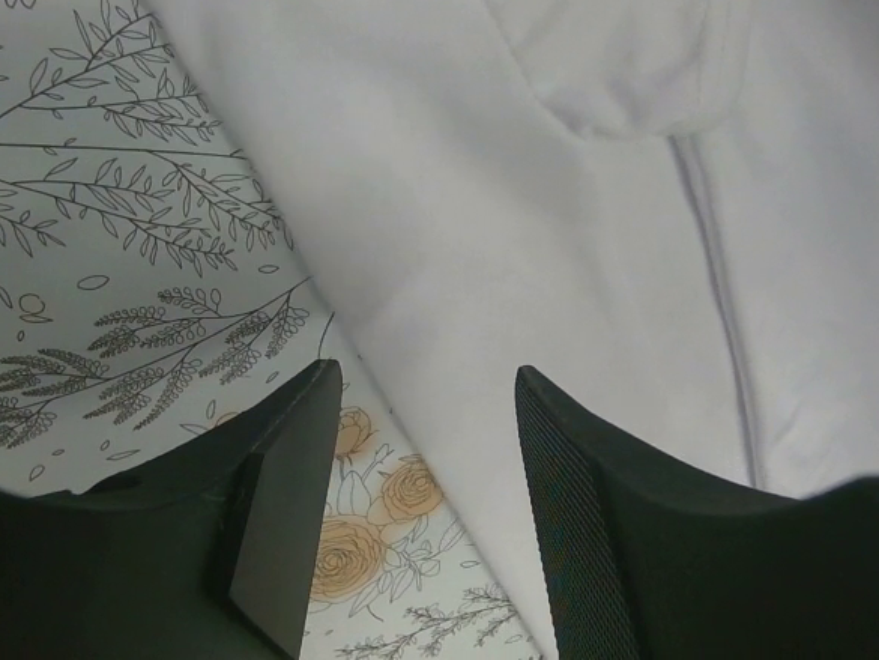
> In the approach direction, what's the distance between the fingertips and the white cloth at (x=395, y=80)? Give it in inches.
About 3.0 in.
